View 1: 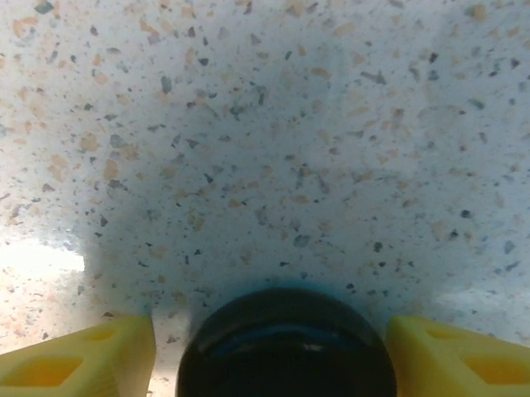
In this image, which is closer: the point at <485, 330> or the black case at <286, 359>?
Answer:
The black case at <286, 359>.
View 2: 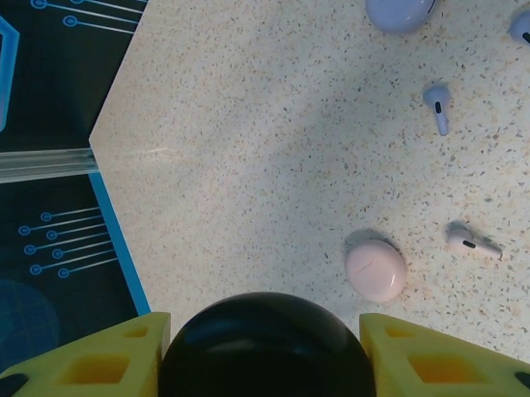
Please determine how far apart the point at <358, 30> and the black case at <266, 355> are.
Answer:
Around 27.9 cm.
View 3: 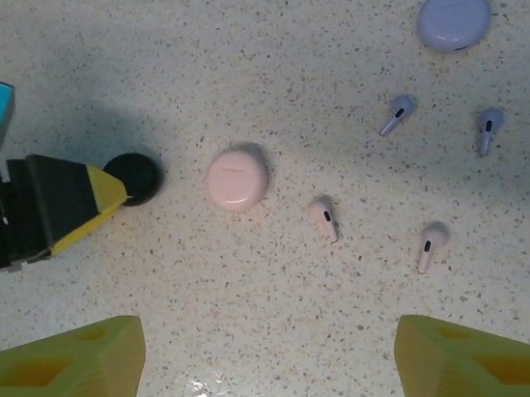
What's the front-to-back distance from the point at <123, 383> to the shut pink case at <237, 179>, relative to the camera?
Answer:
Around 20.7 cm.
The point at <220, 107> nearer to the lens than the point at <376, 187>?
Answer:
No.
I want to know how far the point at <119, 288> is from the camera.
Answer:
Around 32.2 cm.
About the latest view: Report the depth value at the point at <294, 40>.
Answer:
Around 32.2 cm.
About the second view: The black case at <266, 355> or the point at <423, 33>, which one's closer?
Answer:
The black case at <266, 355>.
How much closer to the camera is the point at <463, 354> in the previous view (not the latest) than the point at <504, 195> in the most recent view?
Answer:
18.6 cm.
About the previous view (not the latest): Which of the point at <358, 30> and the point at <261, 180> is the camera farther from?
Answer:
The point at <261, 180>.
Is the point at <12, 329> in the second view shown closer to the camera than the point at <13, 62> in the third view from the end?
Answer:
No.
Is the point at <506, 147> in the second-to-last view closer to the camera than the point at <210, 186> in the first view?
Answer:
No.
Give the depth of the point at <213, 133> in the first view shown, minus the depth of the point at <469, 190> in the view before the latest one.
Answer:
-17.5 cm.
